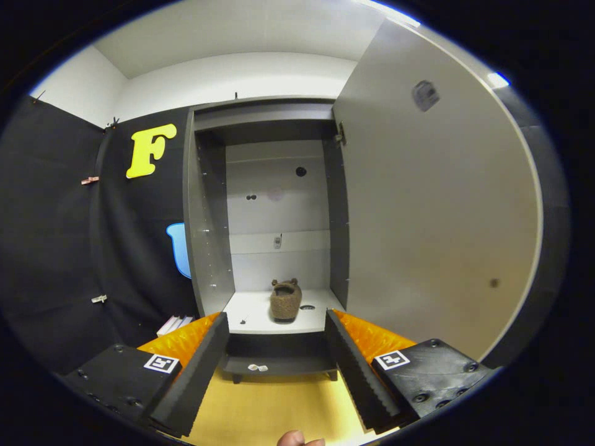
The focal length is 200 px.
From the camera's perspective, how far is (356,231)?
0.429m

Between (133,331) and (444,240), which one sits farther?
(133,331)

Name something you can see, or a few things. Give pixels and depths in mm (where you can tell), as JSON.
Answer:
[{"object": "yellow floor", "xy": [272, 402]}, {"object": "bottom shelf", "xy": [253, 312], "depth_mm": 506}]

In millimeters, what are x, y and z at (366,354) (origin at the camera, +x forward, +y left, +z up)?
(82, -39, -79)

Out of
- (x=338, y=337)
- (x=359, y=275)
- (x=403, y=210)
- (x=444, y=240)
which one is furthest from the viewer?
(x=359, y=275)

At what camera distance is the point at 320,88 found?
34.54 inches

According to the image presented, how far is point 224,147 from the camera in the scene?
0.632 m

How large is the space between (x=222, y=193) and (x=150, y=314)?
0.714 m

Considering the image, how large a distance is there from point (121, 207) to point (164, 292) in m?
0.470

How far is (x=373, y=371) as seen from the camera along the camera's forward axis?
0.214ft

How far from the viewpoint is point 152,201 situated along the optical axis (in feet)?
2.216

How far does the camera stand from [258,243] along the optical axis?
68.5 cm

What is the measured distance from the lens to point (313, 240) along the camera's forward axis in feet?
2.302

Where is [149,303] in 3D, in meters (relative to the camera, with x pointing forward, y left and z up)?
(0.656, 0.651, -0.411)

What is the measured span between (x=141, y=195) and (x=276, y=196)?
582 mm

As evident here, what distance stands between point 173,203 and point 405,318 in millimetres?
835

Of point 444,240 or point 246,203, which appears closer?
point 444,240

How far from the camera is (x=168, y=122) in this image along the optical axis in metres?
0.671
